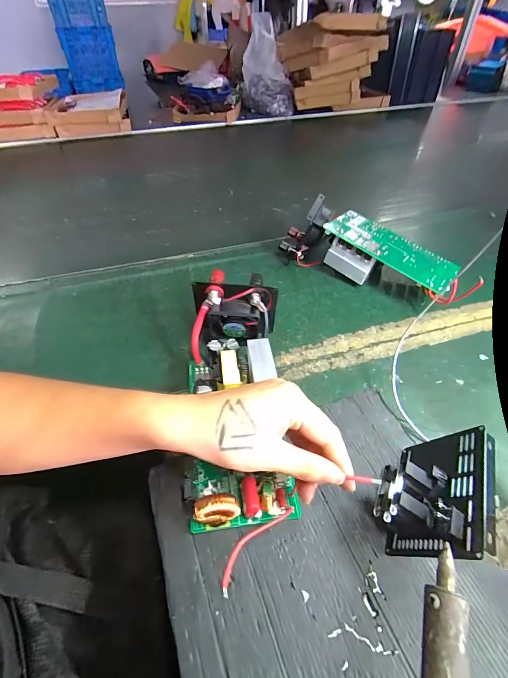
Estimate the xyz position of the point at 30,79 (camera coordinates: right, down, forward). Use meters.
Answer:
(-0.741, -0.860, 1.118)

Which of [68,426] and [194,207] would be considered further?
[194,207]

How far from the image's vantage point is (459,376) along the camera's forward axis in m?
0.40

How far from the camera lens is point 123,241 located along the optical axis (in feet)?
3.86

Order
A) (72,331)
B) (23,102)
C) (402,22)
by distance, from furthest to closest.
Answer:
(402,22) > (23,102) > (72,331)

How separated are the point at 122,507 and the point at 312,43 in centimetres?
128.9

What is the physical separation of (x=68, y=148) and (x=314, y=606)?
52.57 inches

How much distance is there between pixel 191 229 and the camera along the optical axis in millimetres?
1210

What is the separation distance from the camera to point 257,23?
1167 millimetres

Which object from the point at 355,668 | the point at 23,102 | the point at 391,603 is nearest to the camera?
the point at 355,668

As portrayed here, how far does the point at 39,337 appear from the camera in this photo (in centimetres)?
46.3

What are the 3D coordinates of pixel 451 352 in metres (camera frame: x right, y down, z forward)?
(0.248, 0.017, 0.423)

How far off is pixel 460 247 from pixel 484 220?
63 millimetres

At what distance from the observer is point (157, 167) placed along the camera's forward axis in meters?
1.12

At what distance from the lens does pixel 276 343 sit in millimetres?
444

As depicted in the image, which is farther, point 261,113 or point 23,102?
point 261,113

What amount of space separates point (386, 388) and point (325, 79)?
1171 mm

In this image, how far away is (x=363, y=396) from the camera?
0.38 metres

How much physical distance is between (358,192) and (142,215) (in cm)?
73.0

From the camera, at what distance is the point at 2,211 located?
3.549 ft

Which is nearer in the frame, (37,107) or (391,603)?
(391,603)

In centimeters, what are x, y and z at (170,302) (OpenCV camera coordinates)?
(-12.4, -5.3, 50.0)

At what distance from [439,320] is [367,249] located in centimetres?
13.9
